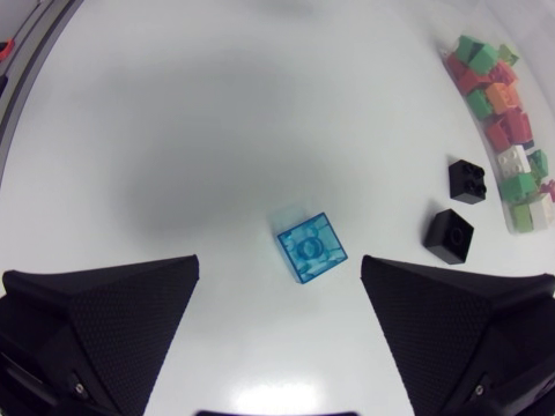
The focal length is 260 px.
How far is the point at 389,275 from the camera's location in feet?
0.270

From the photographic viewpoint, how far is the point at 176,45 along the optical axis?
0.644 feet

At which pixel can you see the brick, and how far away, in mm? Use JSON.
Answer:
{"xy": [311, 245], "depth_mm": 150}

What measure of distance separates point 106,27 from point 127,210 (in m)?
0.225

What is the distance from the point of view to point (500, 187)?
0.205 meters

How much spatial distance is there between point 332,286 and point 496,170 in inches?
8.66

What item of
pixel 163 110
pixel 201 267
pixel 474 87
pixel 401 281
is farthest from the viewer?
pixel 474 87

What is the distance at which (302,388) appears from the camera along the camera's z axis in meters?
0.148

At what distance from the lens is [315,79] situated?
0.669 feet

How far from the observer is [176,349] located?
5.68 inches

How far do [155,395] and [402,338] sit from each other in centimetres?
16.6

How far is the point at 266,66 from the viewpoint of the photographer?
7.91 inches

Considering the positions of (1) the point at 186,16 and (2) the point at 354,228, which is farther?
(1) the point at 186,16

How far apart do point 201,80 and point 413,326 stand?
21.3cm

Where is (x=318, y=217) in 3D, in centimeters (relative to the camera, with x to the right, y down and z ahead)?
(2.4, 0.6, 15.4)

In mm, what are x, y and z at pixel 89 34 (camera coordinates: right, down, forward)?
(-217, -193, 191)

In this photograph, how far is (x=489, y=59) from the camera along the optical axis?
0.169m

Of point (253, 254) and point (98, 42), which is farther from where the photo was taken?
point (98, 42)
